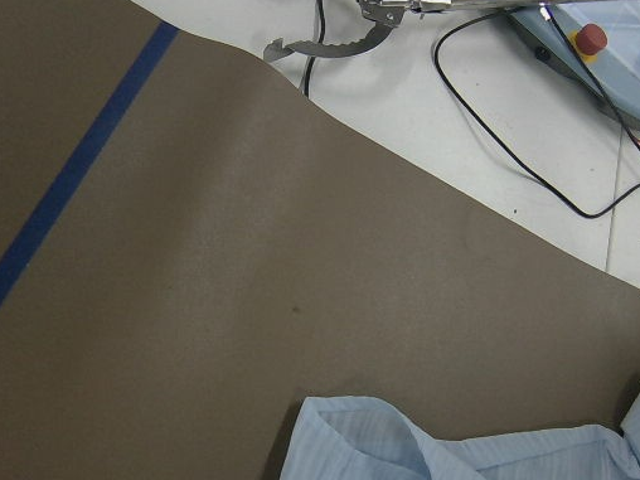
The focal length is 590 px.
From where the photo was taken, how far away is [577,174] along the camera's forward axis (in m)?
0.56

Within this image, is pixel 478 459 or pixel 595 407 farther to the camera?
pixel 595 407

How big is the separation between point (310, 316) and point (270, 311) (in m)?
0.02

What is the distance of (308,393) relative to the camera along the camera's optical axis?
10.86 inches

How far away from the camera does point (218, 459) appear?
250 mm

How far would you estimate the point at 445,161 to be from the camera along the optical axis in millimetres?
505

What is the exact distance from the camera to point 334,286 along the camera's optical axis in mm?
302

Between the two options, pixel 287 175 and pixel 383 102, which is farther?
pixel 383 102

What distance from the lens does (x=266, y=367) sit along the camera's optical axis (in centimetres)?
27.3

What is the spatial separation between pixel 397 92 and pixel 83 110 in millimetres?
297

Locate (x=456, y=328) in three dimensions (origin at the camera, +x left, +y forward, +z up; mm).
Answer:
(-76, 322, -49)

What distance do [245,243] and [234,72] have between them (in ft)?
0.33

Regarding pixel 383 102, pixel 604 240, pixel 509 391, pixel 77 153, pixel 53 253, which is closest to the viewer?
pixel 53 253

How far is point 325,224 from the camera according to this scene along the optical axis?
0.31 metres

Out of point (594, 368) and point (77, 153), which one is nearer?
point (77, 153)

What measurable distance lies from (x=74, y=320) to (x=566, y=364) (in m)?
0.27

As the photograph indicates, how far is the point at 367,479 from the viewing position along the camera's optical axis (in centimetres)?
27.0

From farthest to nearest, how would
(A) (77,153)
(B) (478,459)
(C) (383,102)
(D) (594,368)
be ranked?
(C) (383,102), (D) (594,368), (B) (478,459), (A) (77,153)

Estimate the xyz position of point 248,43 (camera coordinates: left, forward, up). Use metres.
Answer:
(0.056, 0.470, 0.155)

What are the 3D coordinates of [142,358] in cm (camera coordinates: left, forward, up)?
(7.6, 25.4, -5.1)

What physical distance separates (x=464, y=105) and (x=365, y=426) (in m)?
0.35

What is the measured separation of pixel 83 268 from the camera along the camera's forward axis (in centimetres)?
25.8

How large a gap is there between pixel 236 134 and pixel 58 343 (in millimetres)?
136
